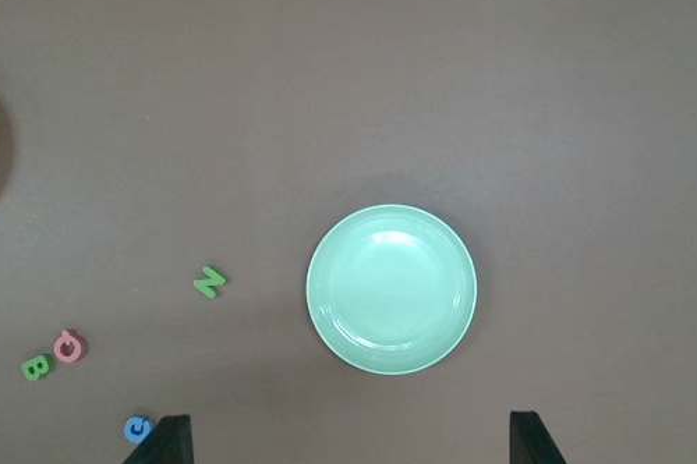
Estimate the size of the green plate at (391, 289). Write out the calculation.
Real span ~ 20.0 cm
Edge pixels: (305, 289), (477, 289)
Span in the image = 477 - 305 = 172 px
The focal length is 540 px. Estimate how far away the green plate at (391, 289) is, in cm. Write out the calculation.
Distance = focal length * real span / span in the image = 540 * 20.0 / 172 = 62.8 cm
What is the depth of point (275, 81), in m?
0.651
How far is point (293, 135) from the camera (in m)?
0.651
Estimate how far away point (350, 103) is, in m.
0.650
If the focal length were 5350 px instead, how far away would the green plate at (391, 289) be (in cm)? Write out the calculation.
Distance = focal length * real span / span in the image = 5350 * 20.0 / 172 = 622.1 cm
